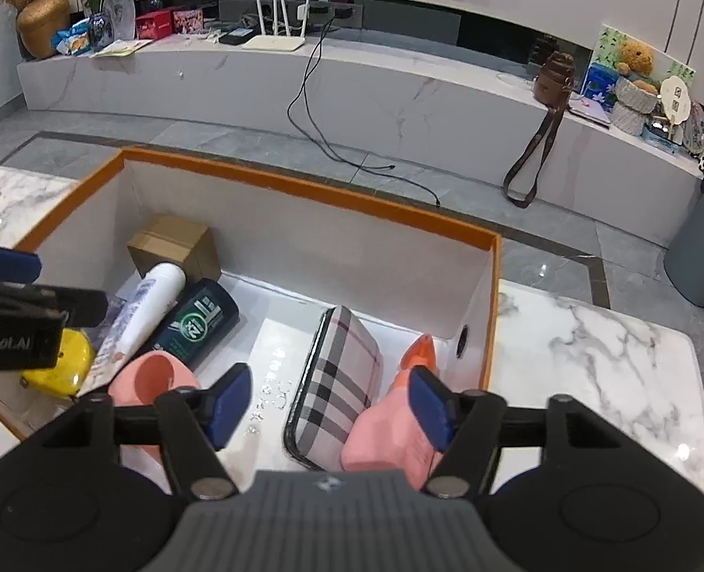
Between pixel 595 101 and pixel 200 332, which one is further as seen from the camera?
pixel 595 101

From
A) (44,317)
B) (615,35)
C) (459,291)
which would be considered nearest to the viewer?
(44,317)

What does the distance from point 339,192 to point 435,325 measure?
0.12m

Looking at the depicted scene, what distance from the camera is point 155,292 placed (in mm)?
246

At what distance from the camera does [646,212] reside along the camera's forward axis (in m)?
1.03

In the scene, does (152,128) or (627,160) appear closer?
(627,160)

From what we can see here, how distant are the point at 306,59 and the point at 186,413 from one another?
122.0 cm

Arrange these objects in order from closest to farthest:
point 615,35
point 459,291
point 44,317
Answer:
point 44,317 < point 459,291 < point 615,35

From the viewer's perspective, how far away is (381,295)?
0.961 ft

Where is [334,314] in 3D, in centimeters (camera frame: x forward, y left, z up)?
(25.3, 1.1, -1.8)

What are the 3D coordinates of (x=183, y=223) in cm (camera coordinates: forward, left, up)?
(29.3, 13.2, 4.9)

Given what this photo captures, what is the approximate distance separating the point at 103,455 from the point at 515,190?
1.28 metres

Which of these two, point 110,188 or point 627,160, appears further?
point 627,160

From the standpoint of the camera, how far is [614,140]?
929 millimetres

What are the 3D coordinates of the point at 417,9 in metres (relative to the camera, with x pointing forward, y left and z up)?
(1.095, -0.230, 0.914)

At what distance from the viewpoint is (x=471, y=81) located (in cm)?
103.1

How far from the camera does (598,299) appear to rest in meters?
0.90

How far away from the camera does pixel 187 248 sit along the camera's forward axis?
27.7cm

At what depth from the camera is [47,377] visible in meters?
0.21

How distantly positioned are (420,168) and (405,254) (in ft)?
3.41

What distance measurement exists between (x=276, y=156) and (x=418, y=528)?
1.27 meters

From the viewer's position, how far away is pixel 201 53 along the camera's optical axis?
113.5 centimetres

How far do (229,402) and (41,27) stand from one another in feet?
7.05
